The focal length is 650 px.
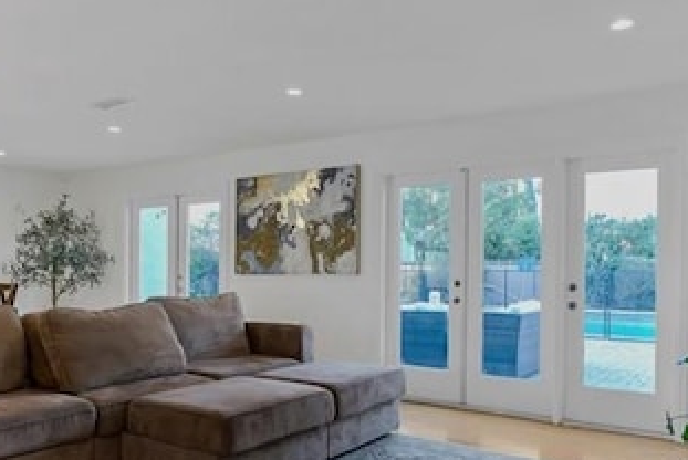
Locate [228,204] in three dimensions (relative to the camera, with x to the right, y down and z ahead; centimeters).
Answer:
(-118, -25, 664)

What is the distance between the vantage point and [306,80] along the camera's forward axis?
4209 millimetres

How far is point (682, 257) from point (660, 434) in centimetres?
116

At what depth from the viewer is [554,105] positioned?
15.5 ft

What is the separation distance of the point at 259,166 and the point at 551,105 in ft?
9.34

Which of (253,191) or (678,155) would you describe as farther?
(253,191)

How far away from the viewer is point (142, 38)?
11.4 ft

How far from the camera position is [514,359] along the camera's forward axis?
191 inches

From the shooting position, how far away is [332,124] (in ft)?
17.8

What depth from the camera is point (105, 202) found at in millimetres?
7903

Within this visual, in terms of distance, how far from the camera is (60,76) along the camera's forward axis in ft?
13.5

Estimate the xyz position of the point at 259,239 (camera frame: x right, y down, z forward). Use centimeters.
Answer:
(-82, 11, 631)

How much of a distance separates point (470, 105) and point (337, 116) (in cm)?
102

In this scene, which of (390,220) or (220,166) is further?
(220,166)

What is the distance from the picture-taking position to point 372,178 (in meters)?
5.65

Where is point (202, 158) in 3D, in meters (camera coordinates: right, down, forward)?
(-1.50, -0.74, 6.90)

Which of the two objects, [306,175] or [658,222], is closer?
[658,222]

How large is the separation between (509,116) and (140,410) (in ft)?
11.1

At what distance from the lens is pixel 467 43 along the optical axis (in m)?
3.52

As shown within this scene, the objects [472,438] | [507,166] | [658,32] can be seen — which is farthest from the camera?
[507,166]

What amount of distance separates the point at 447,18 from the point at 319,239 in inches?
118

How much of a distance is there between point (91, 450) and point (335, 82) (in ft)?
8.56

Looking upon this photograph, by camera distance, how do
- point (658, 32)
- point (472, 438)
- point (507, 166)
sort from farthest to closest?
point (507, 166) > point (472, 438) > point (658, 32)
